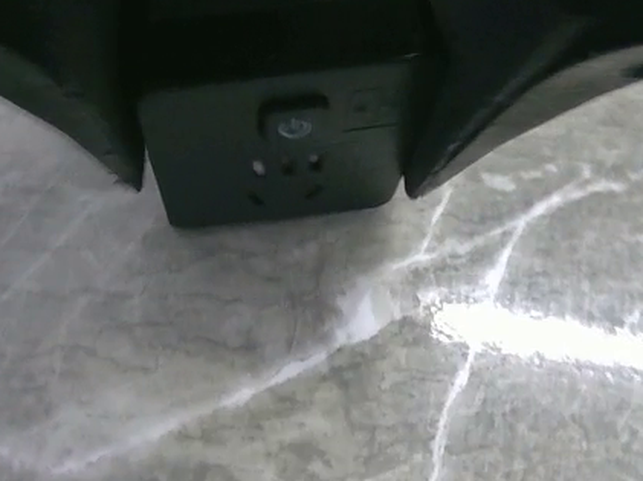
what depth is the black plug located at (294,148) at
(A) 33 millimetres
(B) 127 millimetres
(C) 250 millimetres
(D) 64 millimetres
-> B
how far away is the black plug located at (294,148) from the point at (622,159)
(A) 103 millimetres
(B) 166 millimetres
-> A
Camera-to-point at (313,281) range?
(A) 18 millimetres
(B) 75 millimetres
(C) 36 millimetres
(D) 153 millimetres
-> D
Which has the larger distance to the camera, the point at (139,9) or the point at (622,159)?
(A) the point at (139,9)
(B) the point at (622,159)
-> B
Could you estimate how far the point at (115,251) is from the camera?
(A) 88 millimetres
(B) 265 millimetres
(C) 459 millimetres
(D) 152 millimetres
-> D
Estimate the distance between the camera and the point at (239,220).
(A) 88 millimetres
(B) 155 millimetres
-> B
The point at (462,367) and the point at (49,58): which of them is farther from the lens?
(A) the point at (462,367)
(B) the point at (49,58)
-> A
